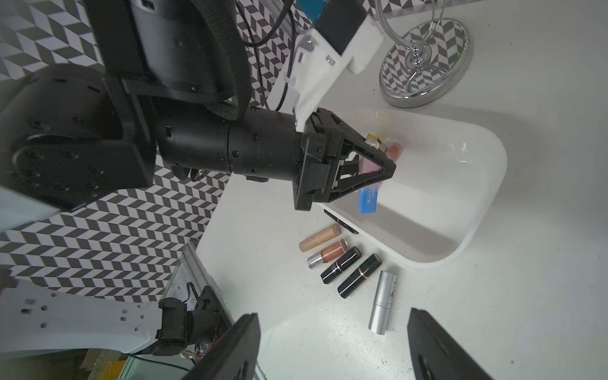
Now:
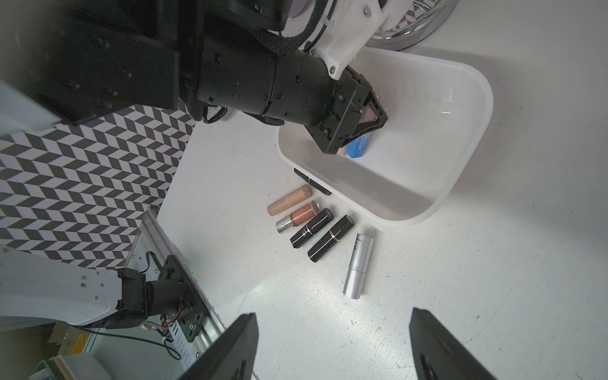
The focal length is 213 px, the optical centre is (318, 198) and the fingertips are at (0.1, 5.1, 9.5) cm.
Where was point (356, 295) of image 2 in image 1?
[381, 331]
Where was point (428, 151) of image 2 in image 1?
[450, 196]
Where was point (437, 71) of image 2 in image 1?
[445, 126]
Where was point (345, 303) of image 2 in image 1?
[374, 341]
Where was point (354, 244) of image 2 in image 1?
[378, 281]
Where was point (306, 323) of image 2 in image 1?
[335, 360]
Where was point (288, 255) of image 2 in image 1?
[318, 290]
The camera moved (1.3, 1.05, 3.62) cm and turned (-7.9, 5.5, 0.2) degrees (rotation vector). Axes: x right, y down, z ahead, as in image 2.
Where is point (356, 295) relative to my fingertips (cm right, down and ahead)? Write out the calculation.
In image 1: (381, 331)
Lens distortion: small
With the camera's turn undone = (381, 331) rotated by (7.9, -5.5, -0.2) degrees = (356, 291)
Disparity in y = 291 - 295 = -4 px, too small to triangulate
Estimated depth ~ 26.0 cm
Right of the camera ~ 4.6 cm
Down from the camera ~ 11.1 cm
Offset = (right, down, depth) - fingertips = (4.6, 11.1, 26.0) - (0.1, 5.1, 9.5) = (4.5, 6.0, 16.5) cm
If I closed now, would that point be between the fingertips? no
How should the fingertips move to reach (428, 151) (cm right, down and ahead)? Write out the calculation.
In image 1: (450, 196)
Lens distortion: small, but non-square pixels can throw off triangulation
Estimated depth ~ 26.3 cm
Right of the camera ~ 13.5 cm
Down from the camera ~ -5.5 cm
Offset = (right, down, depth) - fingertips = (13.5, -5.5, 26.3) - (0.1, 5.1, 9.5) = (13.4, -10.6, 16.8) cm
If I closed now, would that point be between the fingertips? no
